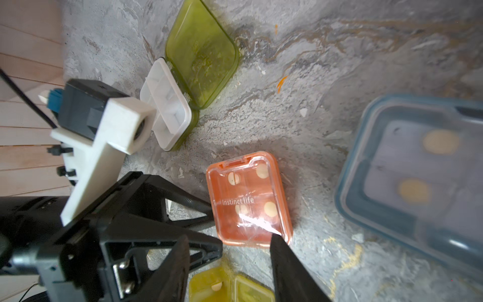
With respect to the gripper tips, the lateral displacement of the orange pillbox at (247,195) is 12 millimeters to the right.
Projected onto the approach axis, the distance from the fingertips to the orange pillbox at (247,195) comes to 49 millimeters.
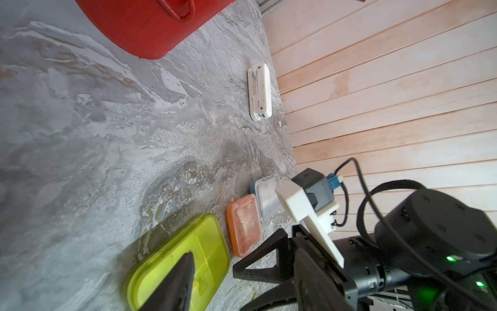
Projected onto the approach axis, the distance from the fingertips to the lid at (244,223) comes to 117 millimeters.
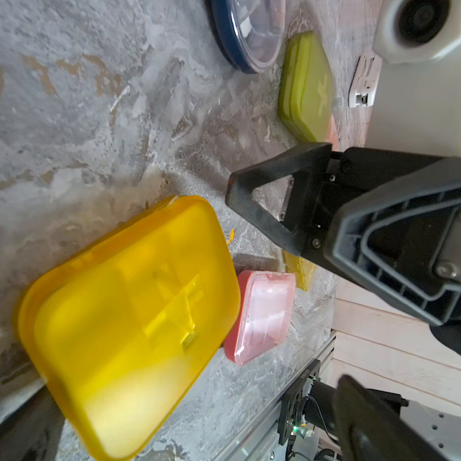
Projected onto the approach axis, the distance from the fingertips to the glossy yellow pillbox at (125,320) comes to 11 millimeters.
